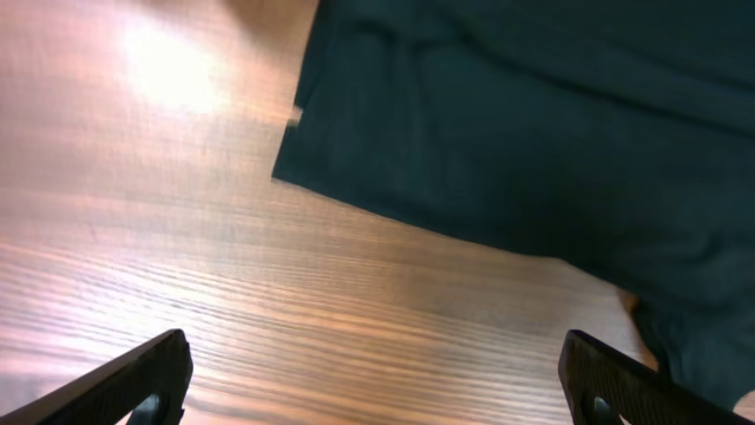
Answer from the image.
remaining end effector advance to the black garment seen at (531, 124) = 219 mm
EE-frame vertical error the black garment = Up 6 mm
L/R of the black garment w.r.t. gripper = Right
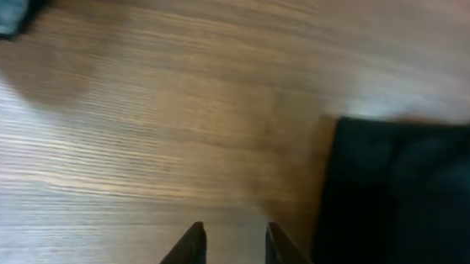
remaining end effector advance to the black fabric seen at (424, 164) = 133 mm
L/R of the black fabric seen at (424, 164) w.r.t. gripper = Right
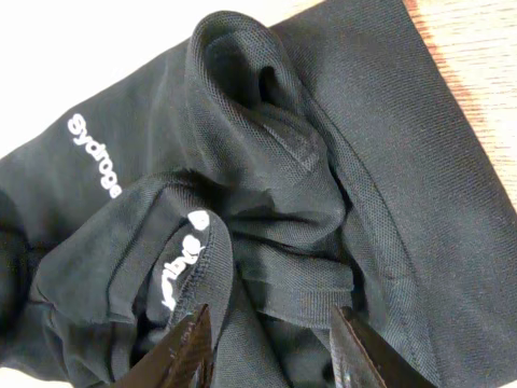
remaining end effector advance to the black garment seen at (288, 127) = 56 mm
